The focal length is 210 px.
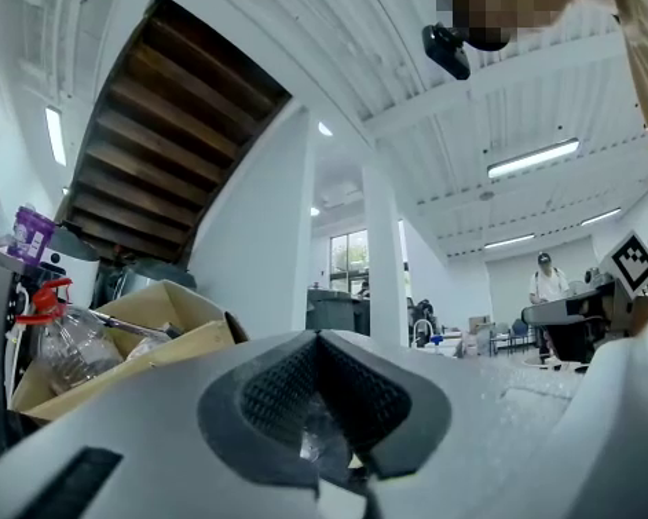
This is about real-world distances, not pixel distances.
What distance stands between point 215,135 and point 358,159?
1.39 metres

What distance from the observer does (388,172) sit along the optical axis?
1.97m

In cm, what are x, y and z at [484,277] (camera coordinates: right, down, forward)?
(417.6, 59.5, 472.1)

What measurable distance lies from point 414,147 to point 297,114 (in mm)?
1394

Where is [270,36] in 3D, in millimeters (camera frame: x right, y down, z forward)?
(-335, -1361, 823)

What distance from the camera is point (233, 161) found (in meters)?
1.63

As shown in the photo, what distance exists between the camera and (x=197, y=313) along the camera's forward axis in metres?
0.65

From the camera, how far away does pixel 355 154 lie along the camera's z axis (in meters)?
1.90

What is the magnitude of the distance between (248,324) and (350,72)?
79.35 inches

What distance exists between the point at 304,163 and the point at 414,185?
2.13 meters

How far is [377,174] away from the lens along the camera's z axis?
1.94 m

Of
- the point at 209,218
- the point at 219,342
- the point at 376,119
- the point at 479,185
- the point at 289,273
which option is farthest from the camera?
the point at 479,185

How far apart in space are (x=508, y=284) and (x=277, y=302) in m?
6.10

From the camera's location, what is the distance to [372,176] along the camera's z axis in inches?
77.88

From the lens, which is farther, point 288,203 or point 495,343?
point 495,343

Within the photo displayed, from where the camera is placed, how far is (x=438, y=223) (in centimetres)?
387.5

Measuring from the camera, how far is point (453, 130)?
1.75 meters

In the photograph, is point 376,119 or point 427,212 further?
point 427,212

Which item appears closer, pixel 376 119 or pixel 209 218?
pixel 376 119

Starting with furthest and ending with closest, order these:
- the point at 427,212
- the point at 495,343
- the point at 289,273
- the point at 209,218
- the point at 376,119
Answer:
the point at 495,343 → the point at 427,212 → the point at 209,218 → the point at 376,119 → the point at 289,273

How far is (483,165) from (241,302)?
10.140 ft

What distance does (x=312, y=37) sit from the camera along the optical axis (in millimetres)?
996

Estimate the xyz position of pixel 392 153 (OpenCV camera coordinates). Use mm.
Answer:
(816, -1217, 2158)
